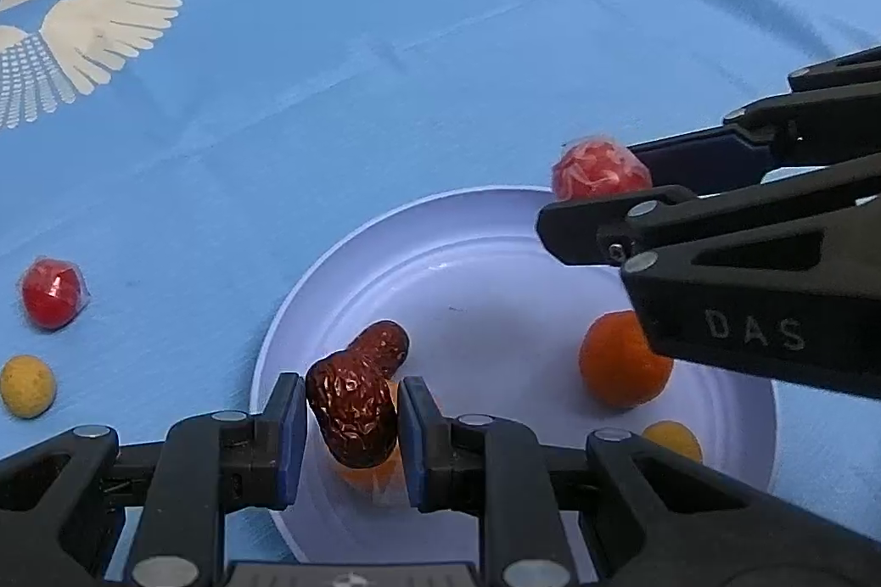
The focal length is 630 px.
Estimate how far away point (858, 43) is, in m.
0.367
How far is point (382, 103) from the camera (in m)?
0.367
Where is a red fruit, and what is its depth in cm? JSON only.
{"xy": [597, 165], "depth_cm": 17.4}
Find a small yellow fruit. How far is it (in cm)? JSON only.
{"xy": [26, 383], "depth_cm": 24.1}
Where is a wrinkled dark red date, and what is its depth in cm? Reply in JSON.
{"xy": [352, 403], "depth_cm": 14.3}
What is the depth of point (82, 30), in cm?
45.0
